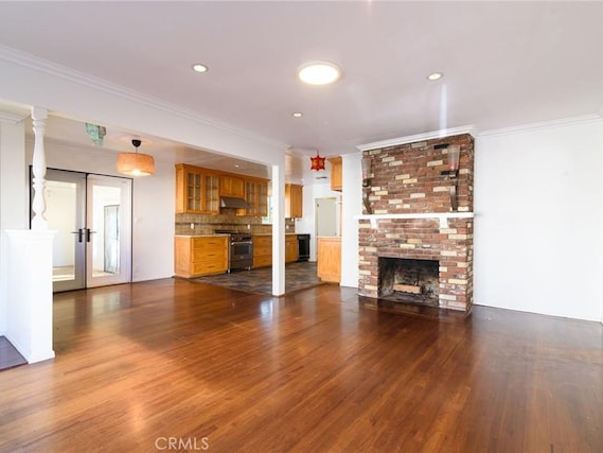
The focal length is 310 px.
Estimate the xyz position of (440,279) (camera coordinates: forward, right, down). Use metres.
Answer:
(4.39, 1.95, 0.75)

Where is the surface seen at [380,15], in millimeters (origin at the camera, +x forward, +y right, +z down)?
(1974, 504, -1342)

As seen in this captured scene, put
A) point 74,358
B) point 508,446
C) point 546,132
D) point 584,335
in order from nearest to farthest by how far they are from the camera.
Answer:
1. point 508,446
2. point 74,358
3. point 584,335
4. point 546,132

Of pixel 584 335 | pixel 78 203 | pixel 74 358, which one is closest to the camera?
pixel 74 358

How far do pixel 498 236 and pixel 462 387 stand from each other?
2920mm

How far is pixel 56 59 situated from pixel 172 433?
2.91m

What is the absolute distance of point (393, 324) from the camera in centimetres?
367

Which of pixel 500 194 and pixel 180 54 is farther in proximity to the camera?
pixel 500 194

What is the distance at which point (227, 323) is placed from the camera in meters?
3.66

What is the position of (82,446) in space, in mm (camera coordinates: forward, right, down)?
(1607, -1165, 1164)

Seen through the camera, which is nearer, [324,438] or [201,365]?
[324,438]

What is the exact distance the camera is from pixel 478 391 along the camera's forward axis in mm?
2197

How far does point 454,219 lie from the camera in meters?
4.27

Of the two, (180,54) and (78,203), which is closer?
(180,54)

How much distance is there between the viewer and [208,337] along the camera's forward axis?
3181 mm

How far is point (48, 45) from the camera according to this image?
2.27m

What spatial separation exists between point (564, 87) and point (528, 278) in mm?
2427

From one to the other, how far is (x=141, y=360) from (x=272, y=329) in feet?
4.36

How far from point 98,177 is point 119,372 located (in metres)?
4.39

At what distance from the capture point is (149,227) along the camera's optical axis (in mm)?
6442

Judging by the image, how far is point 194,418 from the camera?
1.86 meters

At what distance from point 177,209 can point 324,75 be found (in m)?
5.16

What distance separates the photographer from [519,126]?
165 inches
